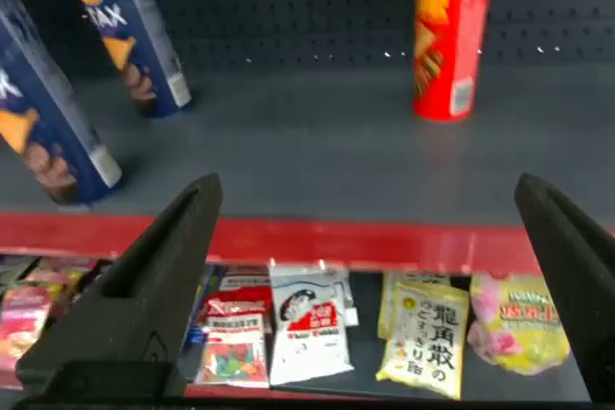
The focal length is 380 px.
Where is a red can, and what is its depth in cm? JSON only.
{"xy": [448, 54], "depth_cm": 36.3}
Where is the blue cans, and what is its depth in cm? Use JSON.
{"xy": [36, 106], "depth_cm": 29.0}
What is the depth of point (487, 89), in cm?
46.6
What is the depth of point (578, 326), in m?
0.093
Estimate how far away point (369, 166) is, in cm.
37.1
